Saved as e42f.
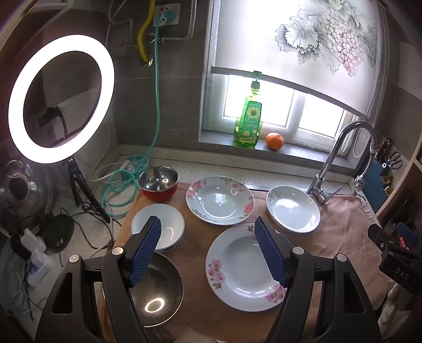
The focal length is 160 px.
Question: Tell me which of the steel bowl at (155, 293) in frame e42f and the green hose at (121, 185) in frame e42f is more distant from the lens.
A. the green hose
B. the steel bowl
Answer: A

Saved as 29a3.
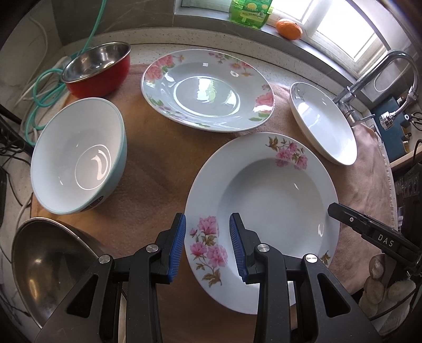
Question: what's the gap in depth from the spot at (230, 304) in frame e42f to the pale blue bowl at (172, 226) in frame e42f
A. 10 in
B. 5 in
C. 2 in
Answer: B

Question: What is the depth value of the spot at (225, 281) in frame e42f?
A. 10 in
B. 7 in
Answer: A

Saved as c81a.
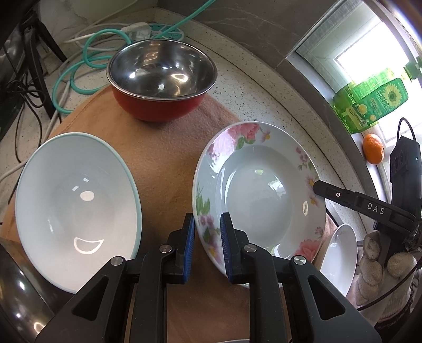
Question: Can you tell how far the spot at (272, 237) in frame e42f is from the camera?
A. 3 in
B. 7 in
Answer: A

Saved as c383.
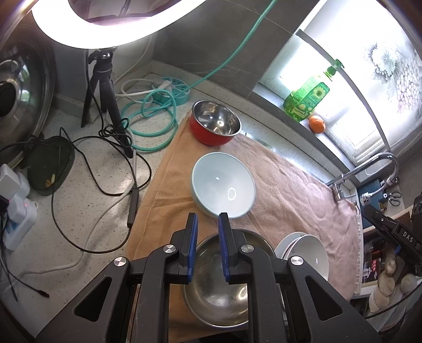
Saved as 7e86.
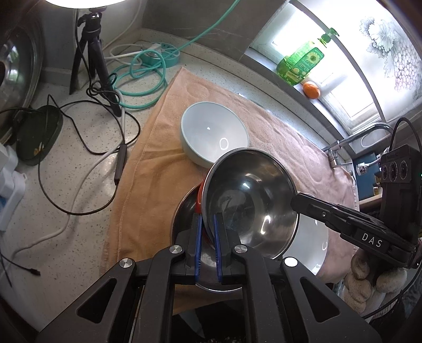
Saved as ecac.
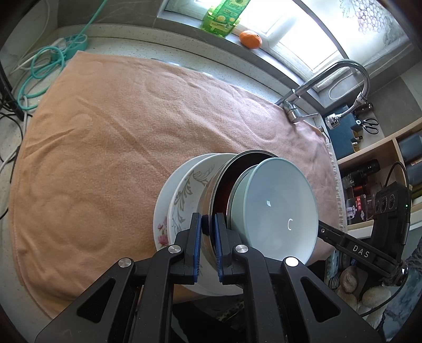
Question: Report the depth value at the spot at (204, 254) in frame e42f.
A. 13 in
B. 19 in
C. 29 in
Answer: A

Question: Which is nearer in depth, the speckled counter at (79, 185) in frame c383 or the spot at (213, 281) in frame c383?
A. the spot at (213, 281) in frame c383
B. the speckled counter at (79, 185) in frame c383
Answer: A

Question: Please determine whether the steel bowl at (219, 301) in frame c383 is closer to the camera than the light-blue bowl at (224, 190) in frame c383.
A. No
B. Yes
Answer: B

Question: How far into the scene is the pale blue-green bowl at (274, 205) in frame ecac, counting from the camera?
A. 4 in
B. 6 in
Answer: B

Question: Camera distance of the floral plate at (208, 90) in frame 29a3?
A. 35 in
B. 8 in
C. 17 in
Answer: B

